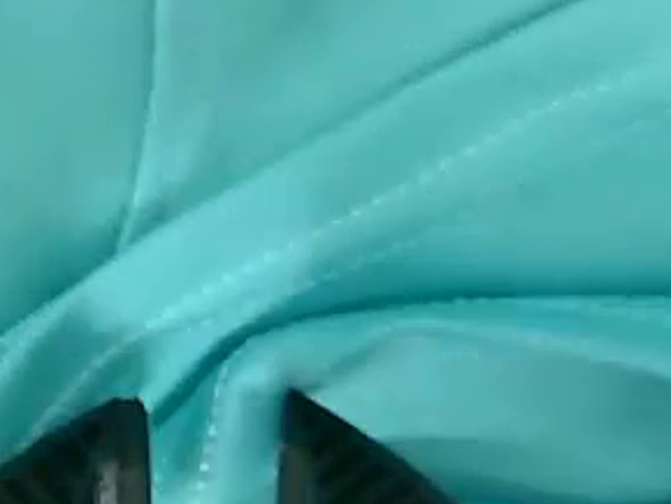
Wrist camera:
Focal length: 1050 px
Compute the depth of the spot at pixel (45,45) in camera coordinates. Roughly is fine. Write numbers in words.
eleven centimetres

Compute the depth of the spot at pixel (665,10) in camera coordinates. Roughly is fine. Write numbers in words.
twelve centimetres

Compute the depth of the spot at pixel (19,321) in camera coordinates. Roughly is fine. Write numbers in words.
thirteen centimetres

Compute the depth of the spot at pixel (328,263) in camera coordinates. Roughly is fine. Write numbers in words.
thirteen centimetres

